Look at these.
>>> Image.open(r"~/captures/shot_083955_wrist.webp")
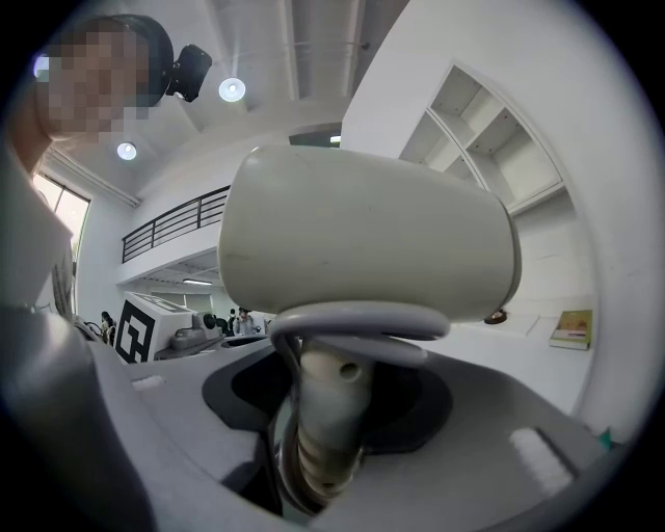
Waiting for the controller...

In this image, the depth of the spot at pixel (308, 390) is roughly 6.5 cm.
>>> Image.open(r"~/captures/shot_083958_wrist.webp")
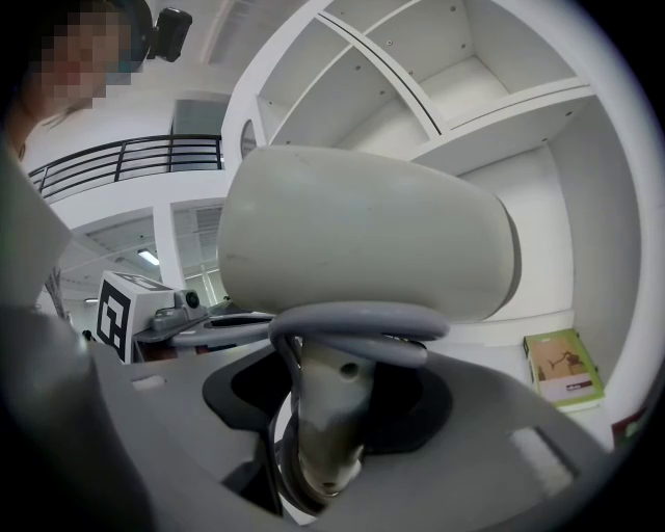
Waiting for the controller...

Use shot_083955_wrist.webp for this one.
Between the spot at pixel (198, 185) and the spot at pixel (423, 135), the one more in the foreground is the spot at pixel (423, 135).
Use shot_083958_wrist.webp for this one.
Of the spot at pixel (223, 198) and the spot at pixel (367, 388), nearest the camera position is the spot at pixel (367, 388).
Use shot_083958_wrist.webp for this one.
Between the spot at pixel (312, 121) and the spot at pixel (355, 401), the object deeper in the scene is the spot at pixel (312, 121).
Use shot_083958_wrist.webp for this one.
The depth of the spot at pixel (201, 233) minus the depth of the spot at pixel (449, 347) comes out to 204.7 cm.
